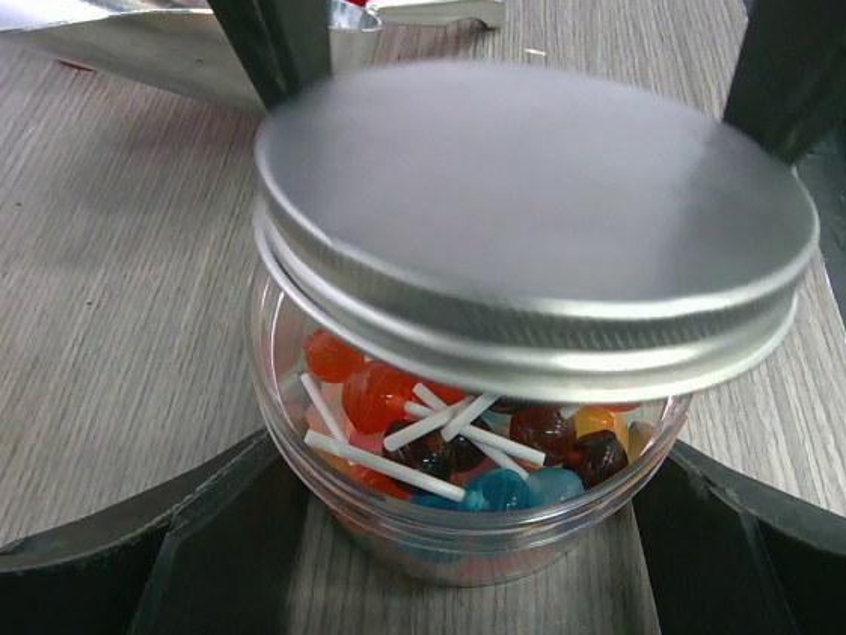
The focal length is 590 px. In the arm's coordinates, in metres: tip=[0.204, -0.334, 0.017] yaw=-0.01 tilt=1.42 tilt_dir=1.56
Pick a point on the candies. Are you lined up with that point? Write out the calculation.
Candies: at (397, 412)
Spot straight below the gripper: (470, 434)
Offset right in the image ≈ -0.012 m
Offset up in the image ≈ -0.019 m, ignoring height (the point only appears above the landing spot because of the viewpoint)
Image right, in the arm's axes = (cos(yaw), sin(yaw)) = (cos(-0.01), sin(-0.01)) = (1.000, -0.010)
Image up, in the arm's axes = (-sin(yaw), cos(yaw)) = (0.010, 1.000)
Move = offset right · image right + offset up · image up = -0.012 · (1.000, -0.010) + (-0.019) · (0.010, 1.000) = (-0.012, -0.019) m
Target = tip + move = (0.204, -0.334) + (-0.012, -0.019) = (0.192, -0.353) m
Distance to move = √((-0.012)² + (-0.019)²) = 0.022 m
Lined up (within 0.02 m)? 0.022 ≥ 0.02, so no
